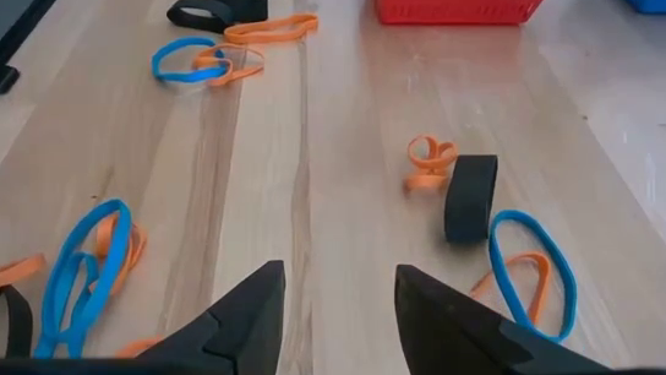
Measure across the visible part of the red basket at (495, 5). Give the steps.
Real span: about 13.3 cm
Opposite edges: (376, 5), (538, 5)
Span in pixels = 538 - 376 = 162 px
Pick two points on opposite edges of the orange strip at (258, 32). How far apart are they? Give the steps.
Real span: about 7.9 cm
Opposite edges: (226, 39), (317, 22)
Span in pixels = sqrt((317 - 226)^2 + (39 - 22)^2) = 93 px
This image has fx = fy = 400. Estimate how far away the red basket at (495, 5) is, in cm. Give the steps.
Distance from the camera = focal length * real span / span in pixels = 400 * 13.3 / 162 = 32.8 cm
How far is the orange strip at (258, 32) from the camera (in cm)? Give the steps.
Distance from the camera = focal length * real span / span in pixels = 400 * 7.9 / 93 = 34.0 cm
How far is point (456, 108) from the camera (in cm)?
27.4
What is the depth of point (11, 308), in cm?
17.0
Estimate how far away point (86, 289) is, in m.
0.18
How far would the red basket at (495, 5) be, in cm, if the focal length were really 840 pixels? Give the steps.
Distance from the camera = focal length * real span / span in pixels = 840 * 13.3 / 162 = 69.0 cm
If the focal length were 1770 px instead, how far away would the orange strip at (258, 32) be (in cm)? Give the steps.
Distance from the camera = focal length * real span / span in pixels = 1770 * 7.9 / 93 = 150.4 cm
